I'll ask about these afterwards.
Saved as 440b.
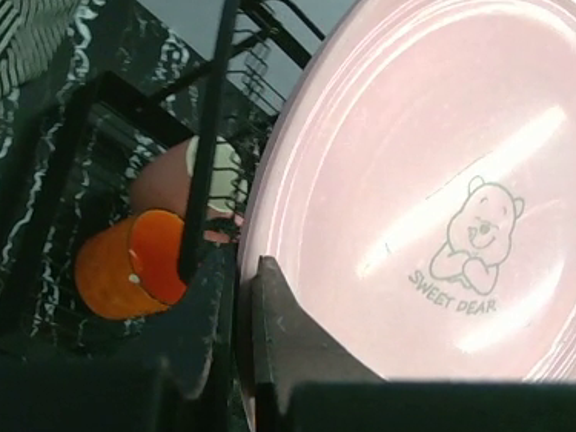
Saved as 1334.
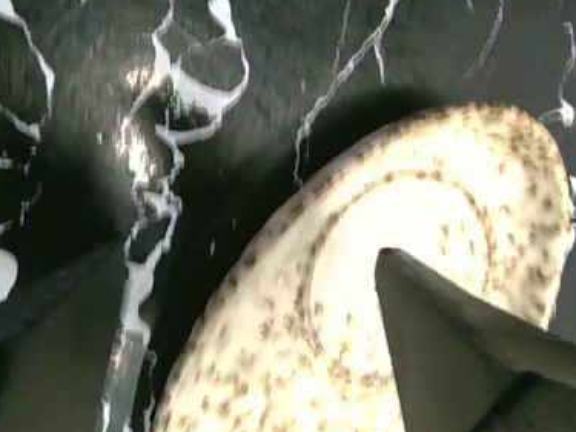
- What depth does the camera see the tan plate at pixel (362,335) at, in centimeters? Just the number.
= 18
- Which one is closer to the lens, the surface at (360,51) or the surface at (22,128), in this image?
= surface at (22,128)
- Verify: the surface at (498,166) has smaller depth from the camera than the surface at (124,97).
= No.
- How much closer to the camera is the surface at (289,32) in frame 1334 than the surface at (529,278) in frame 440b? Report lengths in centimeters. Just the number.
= 5
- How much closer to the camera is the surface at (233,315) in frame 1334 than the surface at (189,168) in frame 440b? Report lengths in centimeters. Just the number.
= 39
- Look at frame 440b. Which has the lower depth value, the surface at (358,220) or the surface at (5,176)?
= surface at (358,220)
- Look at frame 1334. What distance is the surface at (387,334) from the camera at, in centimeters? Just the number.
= 14
